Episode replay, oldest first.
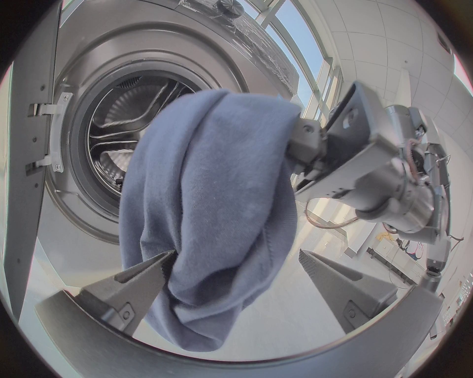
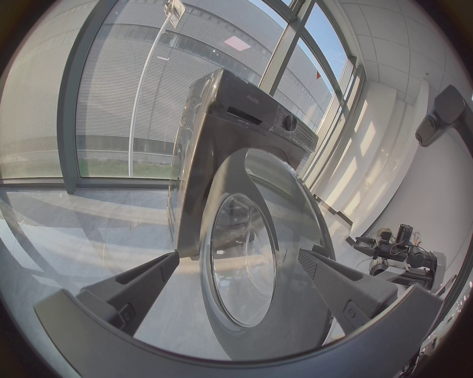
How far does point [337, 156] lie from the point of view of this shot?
Approximately 2.045 metres.

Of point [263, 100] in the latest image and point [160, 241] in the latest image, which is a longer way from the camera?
Point [160, 241] in the latest image lies farther out.

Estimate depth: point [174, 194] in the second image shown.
Around 0.525 metres.

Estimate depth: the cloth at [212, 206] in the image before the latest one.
Its depth is about 0.061 metres.

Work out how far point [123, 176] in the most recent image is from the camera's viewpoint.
Its depth is about 0.847 metres.

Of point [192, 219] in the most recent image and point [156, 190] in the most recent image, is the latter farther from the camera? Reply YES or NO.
YES.

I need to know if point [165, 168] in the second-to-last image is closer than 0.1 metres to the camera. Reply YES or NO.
YES.

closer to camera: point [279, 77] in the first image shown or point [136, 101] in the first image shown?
Point [279, 77] in the first image shown is nearer.

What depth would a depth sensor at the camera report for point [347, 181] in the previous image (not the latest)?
It's about 0.059 metres away.

